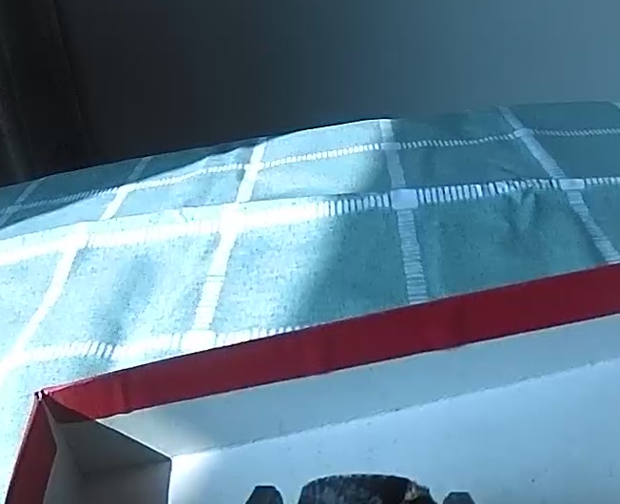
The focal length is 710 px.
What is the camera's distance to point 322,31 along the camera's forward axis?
104.7 centimetres

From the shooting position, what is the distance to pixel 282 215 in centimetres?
37.6

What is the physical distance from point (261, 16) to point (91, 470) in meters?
0.950

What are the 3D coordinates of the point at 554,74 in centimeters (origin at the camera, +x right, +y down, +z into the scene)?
(35.1, -26.7, 97.4)

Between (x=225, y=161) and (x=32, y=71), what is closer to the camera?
(x=225, y=161)

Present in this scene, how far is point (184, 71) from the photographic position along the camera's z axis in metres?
1.134

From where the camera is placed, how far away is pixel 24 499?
0.174 meters

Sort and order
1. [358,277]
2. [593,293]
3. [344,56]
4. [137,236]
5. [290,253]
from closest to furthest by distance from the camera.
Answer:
[593,293] < [358,277] < [290,253] < [137,236] < [344,56]

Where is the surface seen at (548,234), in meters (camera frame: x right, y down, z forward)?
(0.111, -0.010, 0.321)

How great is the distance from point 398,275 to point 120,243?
0.160m

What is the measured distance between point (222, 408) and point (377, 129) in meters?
0.319

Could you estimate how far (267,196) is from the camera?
414 millimetres

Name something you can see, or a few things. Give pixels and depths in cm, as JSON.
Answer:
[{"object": "teal checked tablecloth", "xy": [98, 303], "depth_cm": 32.7}]

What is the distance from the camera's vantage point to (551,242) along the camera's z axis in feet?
1.029

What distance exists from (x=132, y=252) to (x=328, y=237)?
0.105 metres

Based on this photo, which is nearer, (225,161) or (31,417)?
(31,417)

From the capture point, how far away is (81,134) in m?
1.229

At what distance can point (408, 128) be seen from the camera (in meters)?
0.488
